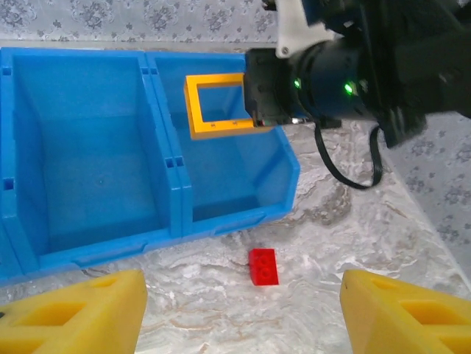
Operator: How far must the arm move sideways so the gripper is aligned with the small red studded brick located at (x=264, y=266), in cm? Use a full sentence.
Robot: Laterally, the small red studded brick located at (x=264, y=266) lies away from the gripper tips by 3.0 cm right.
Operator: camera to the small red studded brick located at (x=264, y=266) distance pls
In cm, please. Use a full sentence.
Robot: The small red studded brick located at (x=264, y=266) lies at roughly 37.9 cm from the camera.
